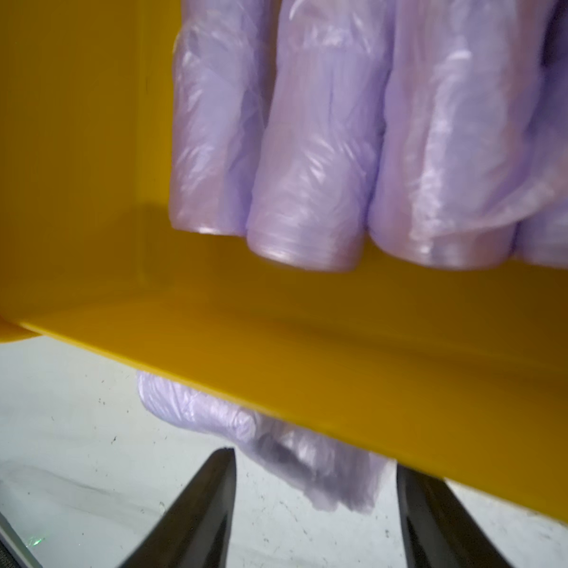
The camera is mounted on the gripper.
State whether the crinkled lilac plastic roll at (220,66) appears left or right of the gripper. left
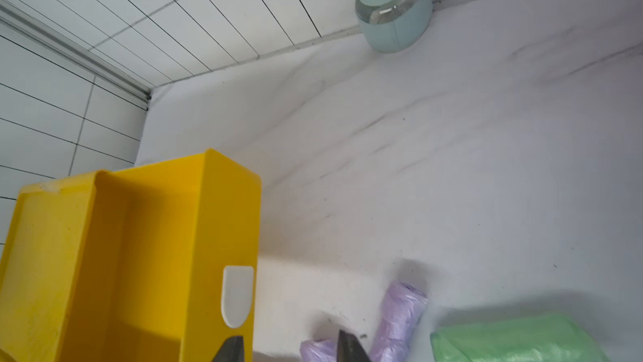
State whether the green roll at (541,346) appears left or right of the gripper. right
